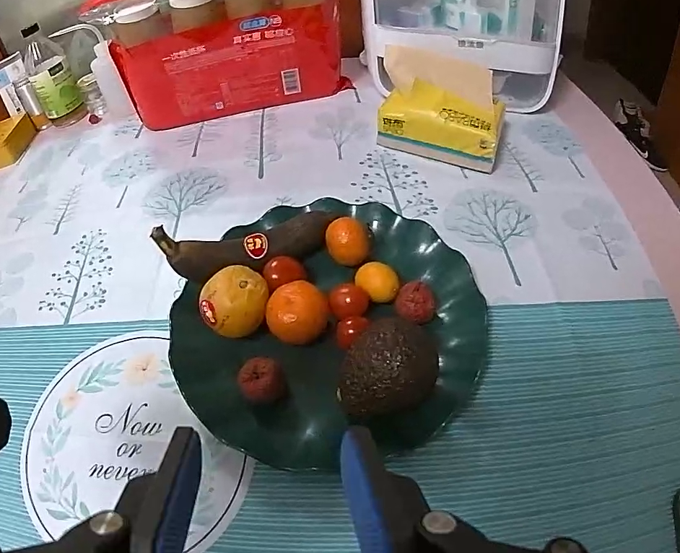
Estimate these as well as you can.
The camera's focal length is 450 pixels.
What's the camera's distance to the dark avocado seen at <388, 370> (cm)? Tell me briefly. 25.7 centimeters or so.
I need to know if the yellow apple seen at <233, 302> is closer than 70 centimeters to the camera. Yes
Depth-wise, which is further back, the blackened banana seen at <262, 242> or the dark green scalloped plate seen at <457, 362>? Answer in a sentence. The blackened banana, it's more distant.
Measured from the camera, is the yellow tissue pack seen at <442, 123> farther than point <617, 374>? Yes
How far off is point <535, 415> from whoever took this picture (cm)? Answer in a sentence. Its depth is about 29.2 centimeters.
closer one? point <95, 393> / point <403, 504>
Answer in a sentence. It looks like point <403, 504> is nearer.
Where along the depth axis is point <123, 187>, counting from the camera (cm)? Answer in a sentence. The depth is 48.3 centimeters.
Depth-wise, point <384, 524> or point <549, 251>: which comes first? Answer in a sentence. It's point <384, 524>.
